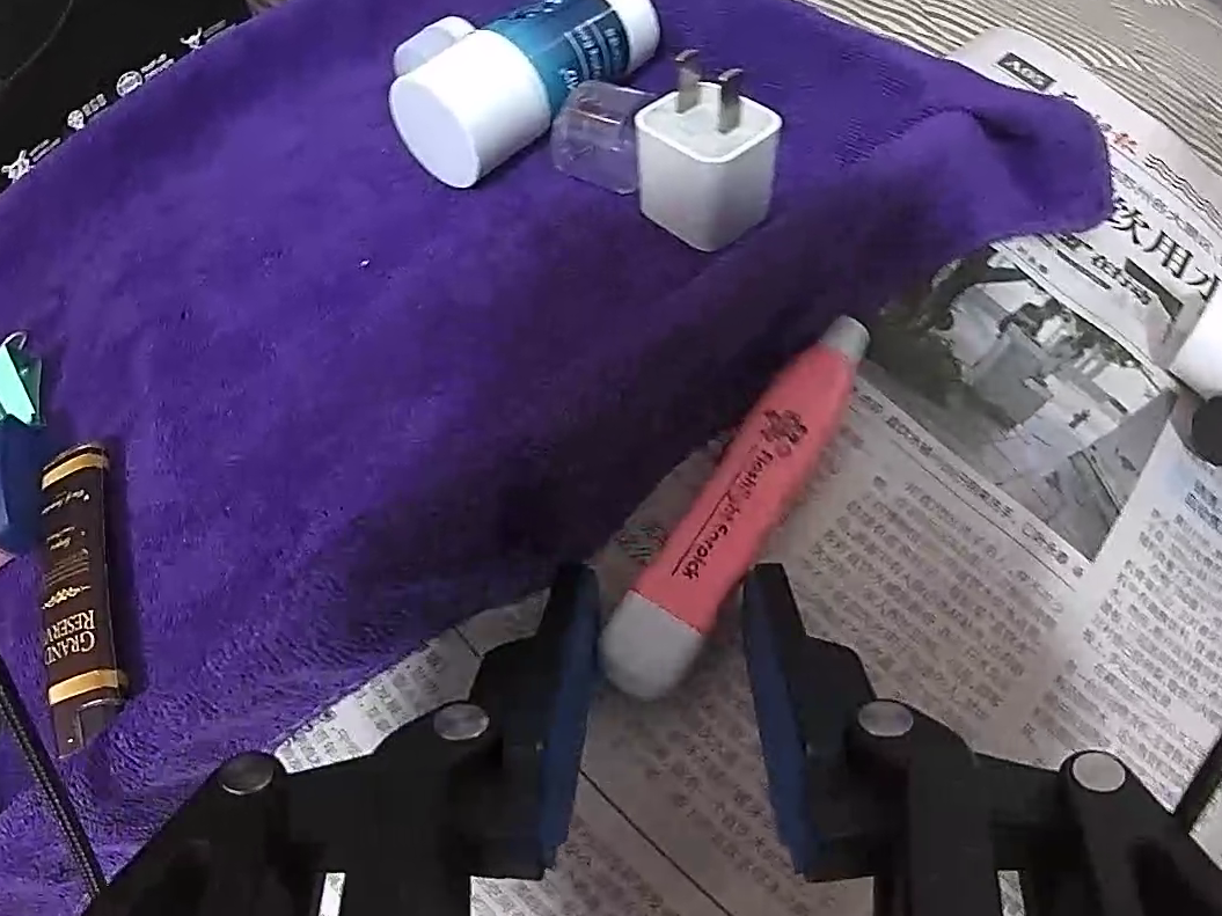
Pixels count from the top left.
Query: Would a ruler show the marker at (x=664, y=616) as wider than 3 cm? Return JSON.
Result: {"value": false}
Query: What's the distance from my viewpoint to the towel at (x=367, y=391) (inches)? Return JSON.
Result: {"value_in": 5.8}
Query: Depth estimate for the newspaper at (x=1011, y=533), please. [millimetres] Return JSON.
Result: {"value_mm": 133}
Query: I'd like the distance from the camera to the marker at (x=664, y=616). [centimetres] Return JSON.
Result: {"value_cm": 11.4}
